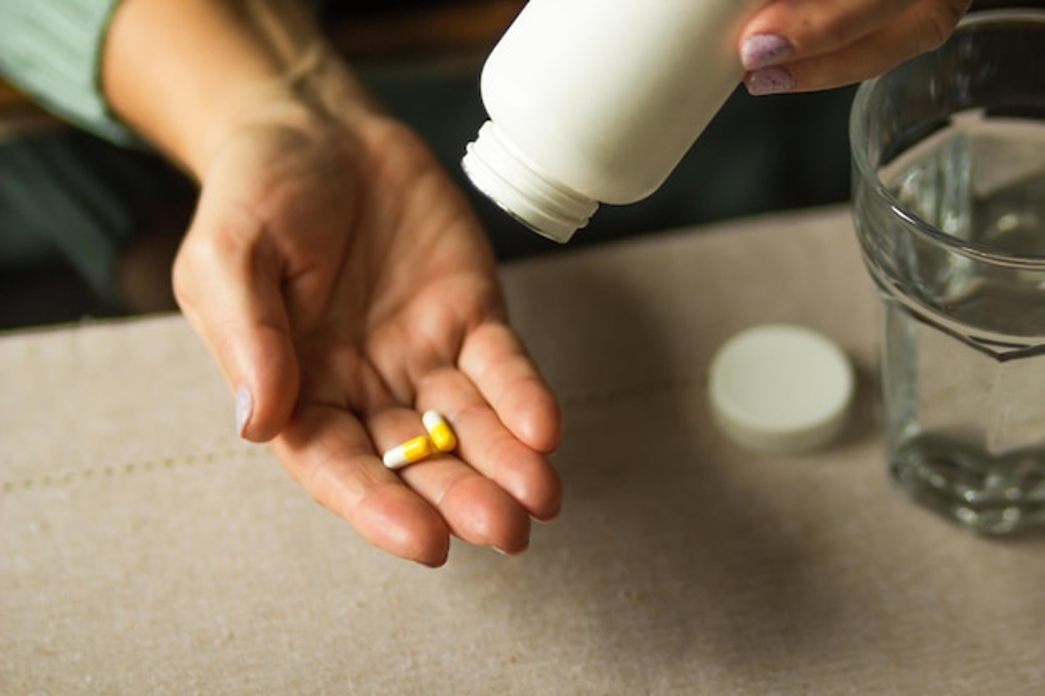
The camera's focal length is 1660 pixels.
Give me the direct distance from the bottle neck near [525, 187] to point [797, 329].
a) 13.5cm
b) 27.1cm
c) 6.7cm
a
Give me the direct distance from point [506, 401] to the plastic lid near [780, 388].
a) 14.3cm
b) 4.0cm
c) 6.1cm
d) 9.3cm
d
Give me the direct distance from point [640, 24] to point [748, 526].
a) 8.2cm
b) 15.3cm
b
